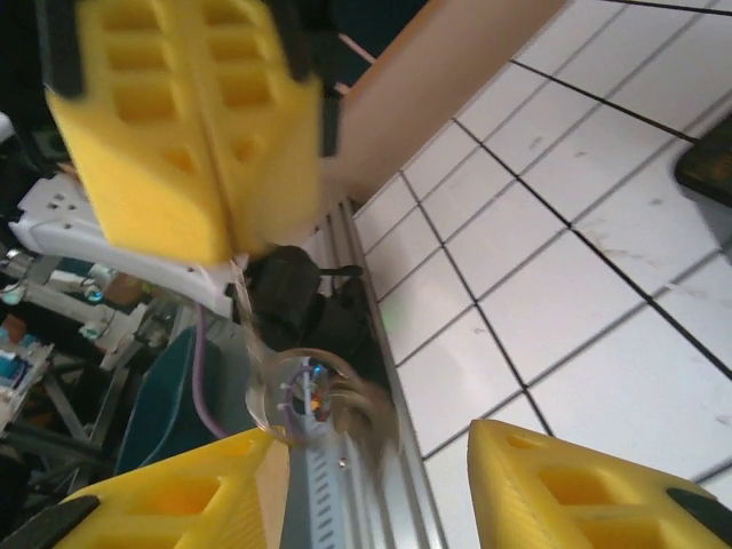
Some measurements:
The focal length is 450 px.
Identify whichever of the spot at pixel 130,293 and the spot at pixel 310,86 lies farther from the camera.
Answer:
the spot at pixel 130,293
Who's closer to the camera, the spot at pixel 589,78 or the spot at pixel 695,154?
Answer:
the spot at pixel 695,154
How far does the spot at pixel 653,46 lie from the point of view of this shot? Round it. Don't use digits.
Answer:
forty-one centimetres
Looking at this photo, what's the depth of the spot at pixel 586,92? Round it. Don't use digits.
Answer:
forty-four centimetres
If I'm looking through this camera, how far away is the spot at pixel 192,249? Round it. Don't use digits.
Answer:
nine centimetres
